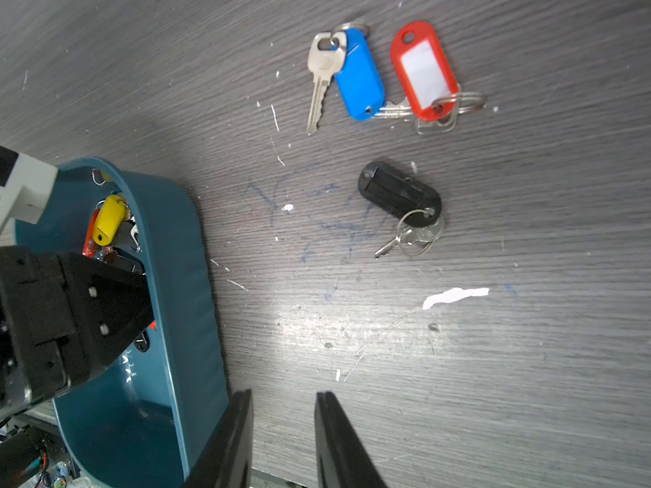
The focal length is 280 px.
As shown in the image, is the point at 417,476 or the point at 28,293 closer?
the point at 28,293

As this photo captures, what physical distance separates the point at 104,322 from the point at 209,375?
8.5cm

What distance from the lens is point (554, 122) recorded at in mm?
145

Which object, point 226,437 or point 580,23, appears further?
point 580,23

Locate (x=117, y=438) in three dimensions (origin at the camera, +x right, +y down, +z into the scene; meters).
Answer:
(-0.196, 0.171, 0.244)

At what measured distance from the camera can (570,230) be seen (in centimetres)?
15.0

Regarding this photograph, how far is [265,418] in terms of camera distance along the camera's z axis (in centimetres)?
23.7

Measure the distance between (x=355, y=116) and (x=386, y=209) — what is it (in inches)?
2.10

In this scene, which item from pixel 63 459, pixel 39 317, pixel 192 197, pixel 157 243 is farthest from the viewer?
pixel 63 459

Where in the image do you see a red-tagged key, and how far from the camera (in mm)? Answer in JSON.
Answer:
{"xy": [424, 72], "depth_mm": 152}

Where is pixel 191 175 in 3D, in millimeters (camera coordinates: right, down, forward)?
(-112, -53, 222)

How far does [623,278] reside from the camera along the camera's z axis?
0.147 metres

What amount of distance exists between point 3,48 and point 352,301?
48.2cm

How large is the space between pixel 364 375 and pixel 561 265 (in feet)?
0.408

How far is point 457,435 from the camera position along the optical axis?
0.185 metres

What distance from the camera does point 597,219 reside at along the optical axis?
0.479ft

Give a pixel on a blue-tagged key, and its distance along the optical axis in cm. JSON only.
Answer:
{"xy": [359, 77], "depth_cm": 16.2}

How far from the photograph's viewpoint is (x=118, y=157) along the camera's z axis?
25.0 centimetres

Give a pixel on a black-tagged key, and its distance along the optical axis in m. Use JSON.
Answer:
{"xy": [400, 195], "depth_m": 0.168}

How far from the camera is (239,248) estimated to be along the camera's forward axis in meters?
0.217
